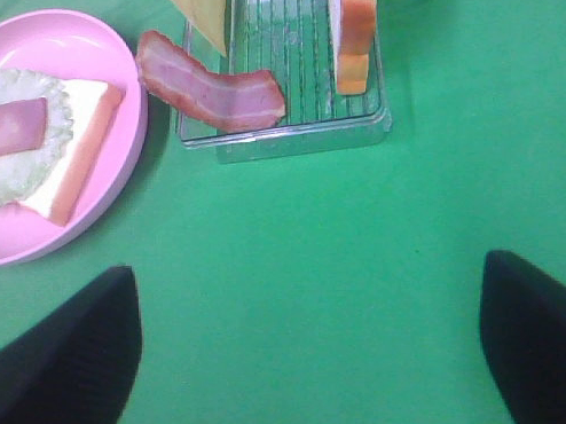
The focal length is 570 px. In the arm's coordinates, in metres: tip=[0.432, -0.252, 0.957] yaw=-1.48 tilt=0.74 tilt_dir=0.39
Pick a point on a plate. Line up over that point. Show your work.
Plate: pixel (56, 41)
Spot straight below the gripper: (394, 332)
Offset right in the picture ≈ -0.262 m
Offset up in the picture ≈ 0.231 m
Picture right, in the arm's axes = (cos(yaw), sin(yaw)) = (cos(-1.48), sin(-1.48)) = (0.091, -0.996)
Picture up, in the arm's axes = (-sin(yaw), cos(yaw)) = (0.996, 0.091)
Move = offset right × picture right + offset up × picture up = -0.262 × (0.091, -0.996) + 0.231 × (0.996, 0.091) = (0.206, 0.282) m
Target = tip + move = (0.432, -0.252) + (0.206, 0.282) = (0.638, 0.030) m
Length of the move = √(0.206² + 0.282²) = 0.349 m
Lined up to begin with (within 0.02 m)? 0.349 ≥ 0.02, so no
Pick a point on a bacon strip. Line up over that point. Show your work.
Bacon strip: pixel (240, 102)
Spot straight below the gripper: (394, 332)
Offset right in the picture ≈ -0.100 m
Offset up in the picture ≈ 0.157 m
Picture right, in the arm's axes = (cos(yaw), sin(yaw)) = (cos(-1.48), sin(-1.48)) = (0.091, -0.996)
Picture up, in the arm's axes = (-sin(yaw), cos(yaw)) = (0.996, 0.091)
Move = offset right × picture right + offset up × picture up = -0.100 × (0.091, -0.996) + 0.157 × (0.996, 0.091) = (0.147, 0.114) m
Target = tip + move = (0.432, -0.252) + (0.147, 0.114) = (0.579, -0.138) m
Length of the move = √(0.147² + 0.114²) = 0.186 m
Lined up to begin with (within 0.02 m)? 0.186 ≥ 0.02, so no
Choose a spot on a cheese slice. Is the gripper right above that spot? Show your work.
Cheese slice: pixel (95, 101)
Spot straight below the gripper: (394, 332)
Offset right in the picture ≈ -0.207 m
Offset up in the picture ≈ 0.163 m
Picture right, in the arm's axes = (cos(yaw), sin(yaw)) = (cos(-1.48), sin(-1.48)) = (0.091, -0.996)
Picture up, in the arm's axes = (-sin(yaw), cos(yaw)) = (0.996, 0.091)
Move = offset right × picture right + offset up × picture up = -0.207 × (0.091, -0.996) + 0.163 × (0.996, 0.091) = (0.144, 0.221) m
Target = tip + move = (0.432, -0.252) + (0.144, 0.221) = (0.576, -0.031) m
Length of the move = √(0.144² + 0.221²) = 0.264 m
Lined up (within 0.02 m)? 0.264 ≥ 0.02, so no
